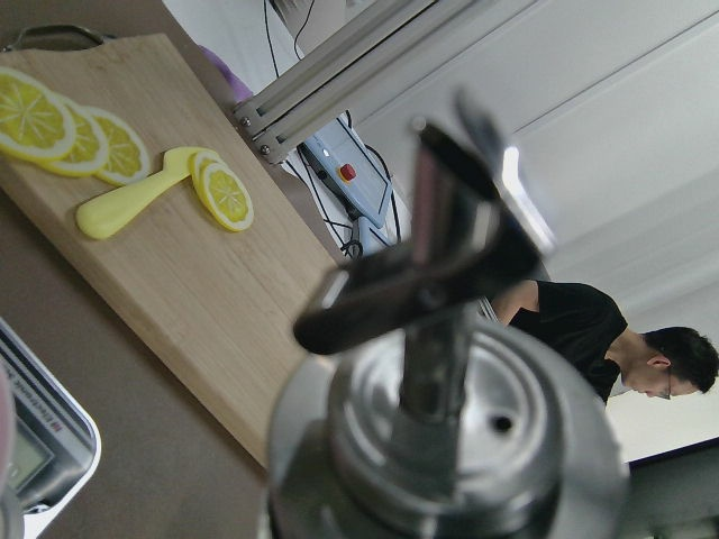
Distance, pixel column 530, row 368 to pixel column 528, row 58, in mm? Approximately 2292mm
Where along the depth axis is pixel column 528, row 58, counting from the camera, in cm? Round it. Approximately 218cm
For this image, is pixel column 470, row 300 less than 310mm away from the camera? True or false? True
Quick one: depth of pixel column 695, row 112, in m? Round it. Approximately 2.14m
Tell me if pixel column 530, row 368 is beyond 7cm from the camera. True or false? True
